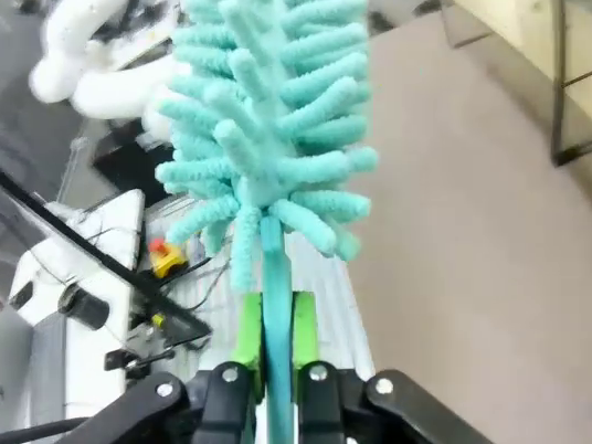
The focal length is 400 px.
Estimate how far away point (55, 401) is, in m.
0.778
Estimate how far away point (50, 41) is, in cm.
73.9
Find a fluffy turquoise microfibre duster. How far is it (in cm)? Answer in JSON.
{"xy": [268, 122], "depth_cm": 11.1}
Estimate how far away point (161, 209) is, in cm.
120.1
